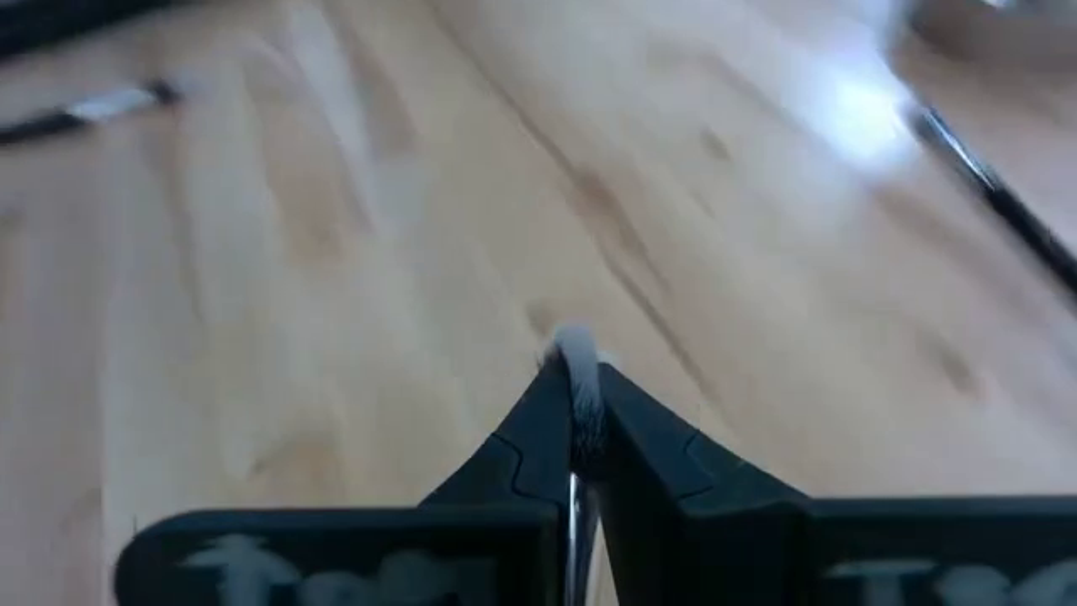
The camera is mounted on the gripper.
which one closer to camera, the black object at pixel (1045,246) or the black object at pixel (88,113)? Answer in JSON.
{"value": "black object at pixel (1045,246)"}

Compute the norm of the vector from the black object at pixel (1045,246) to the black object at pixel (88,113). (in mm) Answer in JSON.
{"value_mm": 545}

